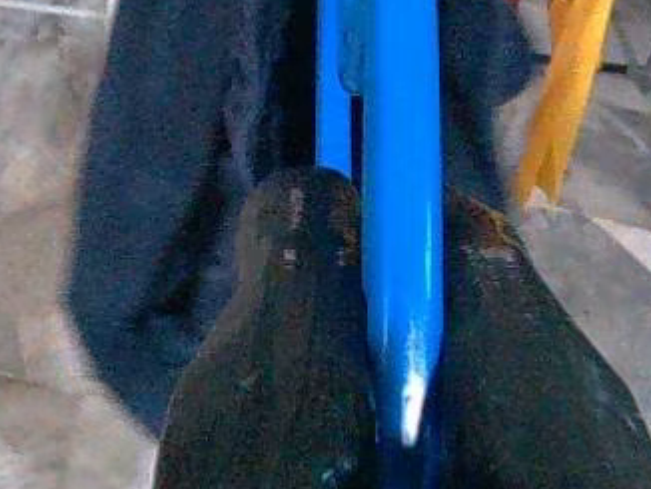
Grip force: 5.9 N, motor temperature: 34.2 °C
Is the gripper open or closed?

Mostly closed

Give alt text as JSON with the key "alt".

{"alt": "A glossy blue bar between dark gripper fingers, with dark fabric behind and something yellow at the upper right"}

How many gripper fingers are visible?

There are two gripper fingers visible.

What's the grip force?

5.9 N

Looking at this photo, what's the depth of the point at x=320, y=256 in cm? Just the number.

7.5

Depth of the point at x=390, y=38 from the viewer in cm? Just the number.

8.0

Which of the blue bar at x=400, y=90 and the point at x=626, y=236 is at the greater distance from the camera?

point at x=626, y=236

